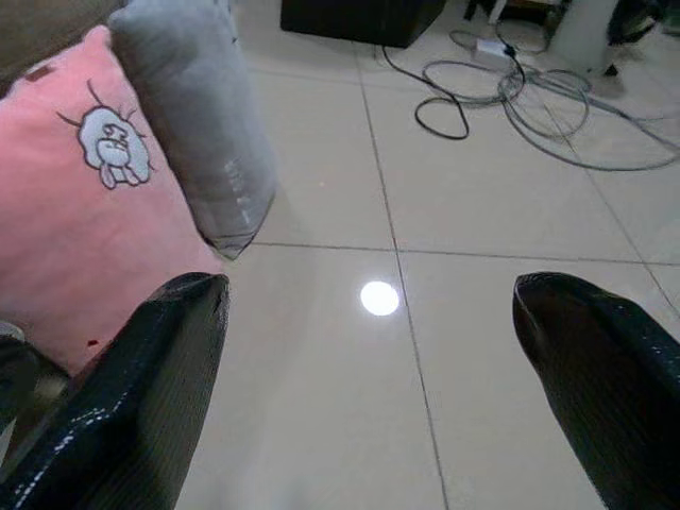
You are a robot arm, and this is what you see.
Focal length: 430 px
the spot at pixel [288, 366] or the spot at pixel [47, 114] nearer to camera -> the spot at pixel [47, 114]
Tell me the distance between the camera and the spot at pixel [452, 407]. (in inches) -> approx. 24.7 inches
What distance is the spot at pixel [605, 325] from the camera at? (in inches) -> approx. 2.8 inches
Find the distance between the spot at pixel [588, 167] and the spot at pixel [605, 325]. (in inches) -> approx. 45.2 inches
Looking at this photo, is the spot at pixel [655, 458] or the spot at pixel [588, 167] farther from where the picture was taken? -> the spot at pixel [588, 167]
